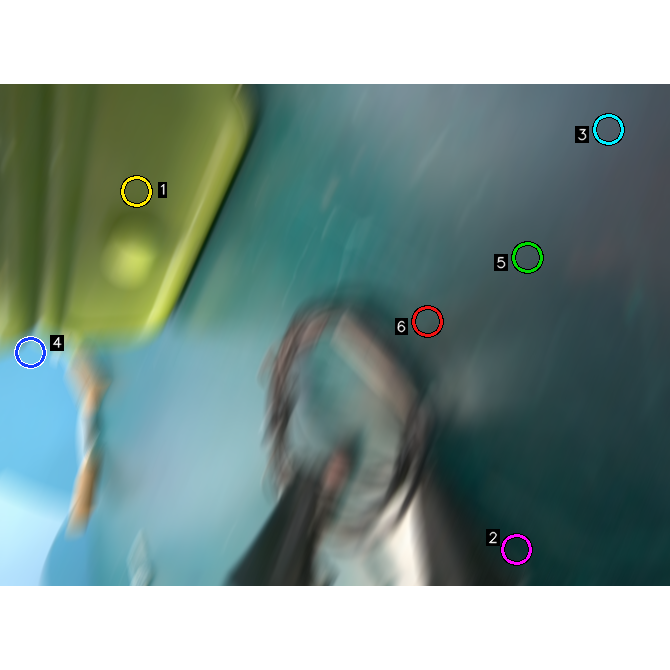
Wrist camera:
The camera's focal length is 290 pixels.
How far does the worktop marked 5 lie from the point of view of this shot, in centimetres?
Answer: 7.2 cm
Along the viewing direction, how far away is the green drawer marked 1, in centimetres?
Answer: 15.5 cm
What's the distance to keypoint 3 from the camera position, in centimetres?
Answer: 5.9 cm
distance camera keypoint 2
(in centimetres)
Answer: 8.0 cm
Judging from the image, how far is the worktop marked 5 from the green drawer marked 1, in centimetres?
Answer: 18.1 cm
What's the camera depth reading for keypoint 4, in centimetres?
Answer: 58.1 cm
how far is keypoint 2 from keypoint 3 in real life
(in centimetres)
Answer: 10.3 cm
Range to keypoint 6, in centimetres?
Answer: 9.4 cm
